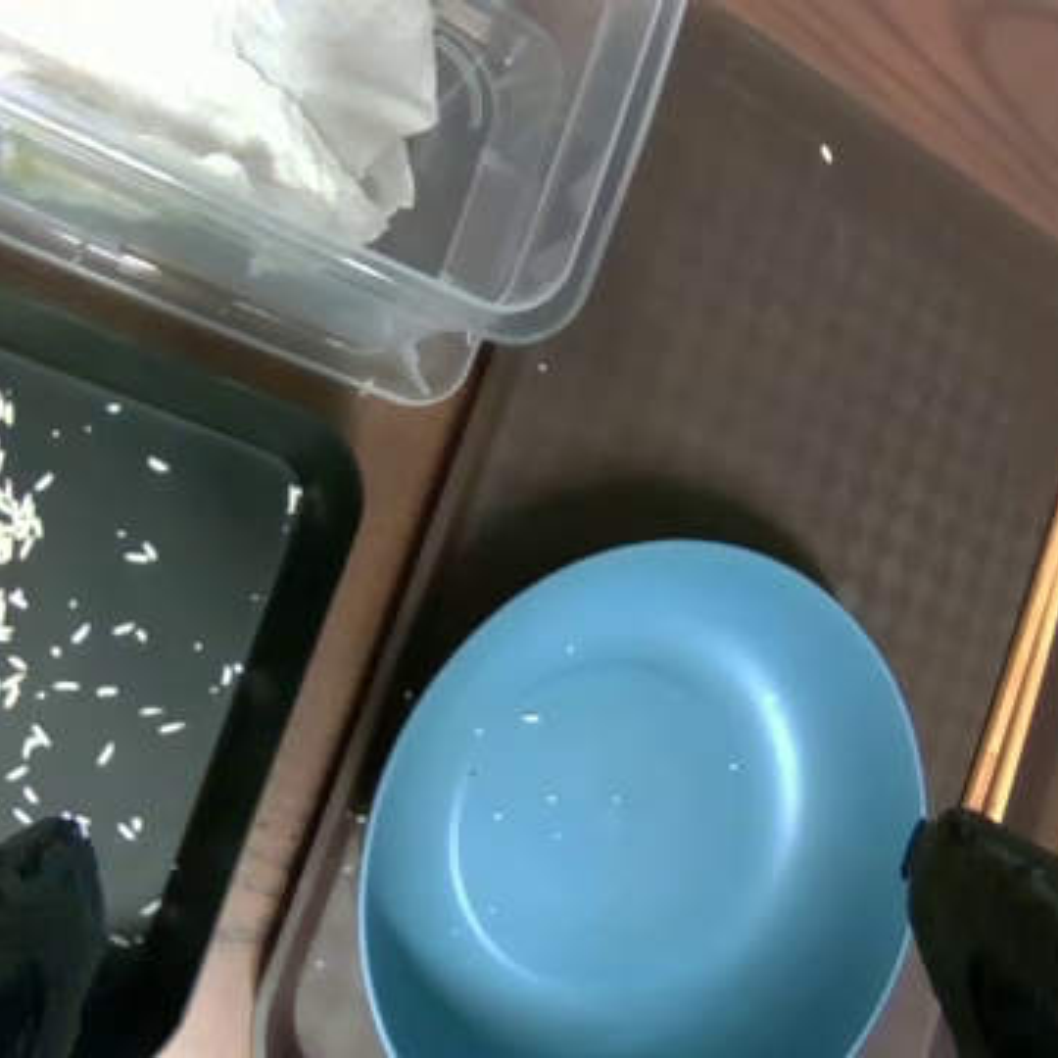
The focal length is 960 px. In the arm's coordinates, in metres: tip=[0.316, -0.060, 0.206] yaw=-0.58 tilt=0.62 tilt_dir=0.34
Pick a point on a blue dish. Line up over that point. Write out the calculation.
Blue dish: pixel (650, 797)
Going straight down, the gripper lands at: (218, 653)
Offset right in the picture: about 0.149 m
Offset up in the picture: about -0.054 m
Picture right, in the arm's axes = (cos(yaw), sin(yaw)) = (cos(-0.58), sin(-0.58)) = (0.836, -0.548)
Picture up, in the arm's axes = (-sin(yaw), cos(yaw)) = (0.548, 0.836)
Move = offset right * picture right + offset up * picture up = 0.149 * (0.836, -0.548) + (-0.054) * (0.548, 0.836) = (0.095, -0.127) m
Goal = tip + move = (0.316, -0.060) + (0.095, -0.127) = (0.411, -0.187) m
Distance to move = sqrt(0.095^2 + (-0.127)^2) = 0.159 m
Lined up before moving (within 0.02 m)? 0.159 >= 0.02, so no
